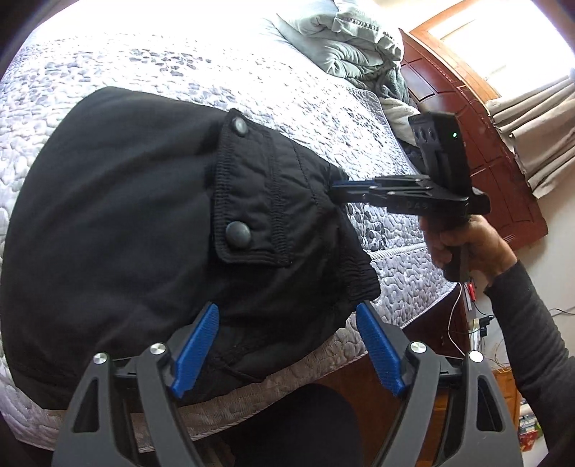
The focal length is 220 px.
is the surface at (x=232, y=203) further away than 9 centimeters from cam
yes
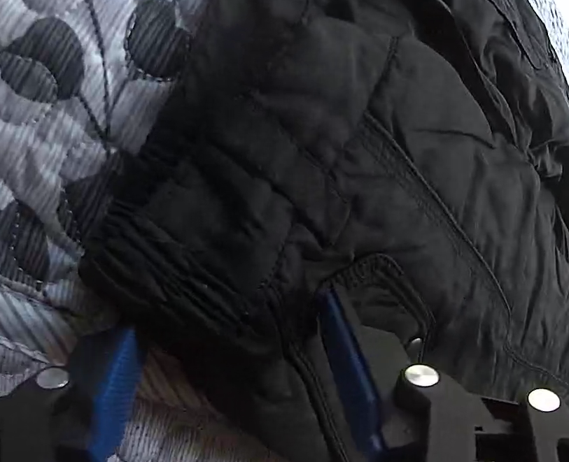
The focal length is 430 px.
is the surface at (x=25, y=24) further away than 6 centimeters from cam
yes
